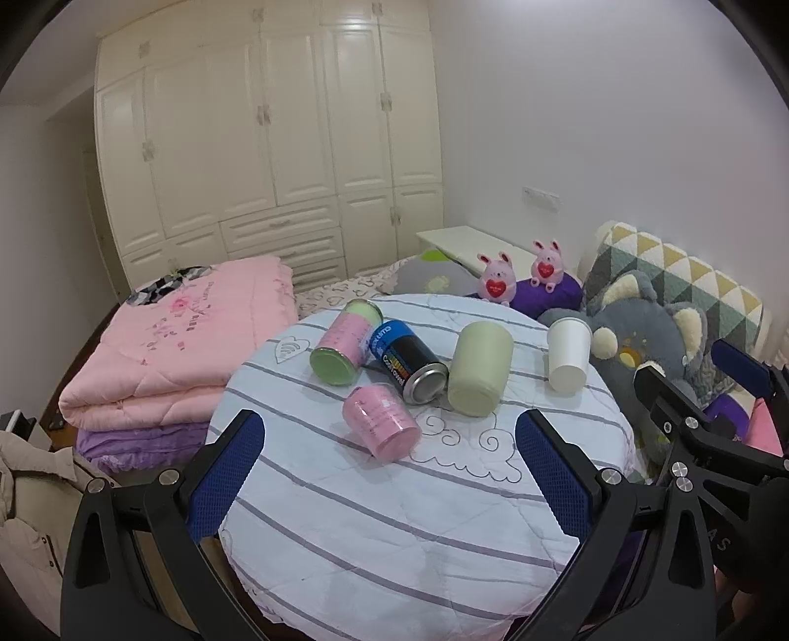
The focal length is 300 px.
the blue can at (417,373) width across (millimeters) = 58
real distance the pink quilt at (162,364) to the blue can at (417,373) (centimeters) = 78.7
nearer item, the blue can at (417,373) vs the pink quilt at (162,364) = blue can
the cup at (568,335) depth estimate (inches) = 14.1
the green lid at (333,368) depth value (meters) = 0.390
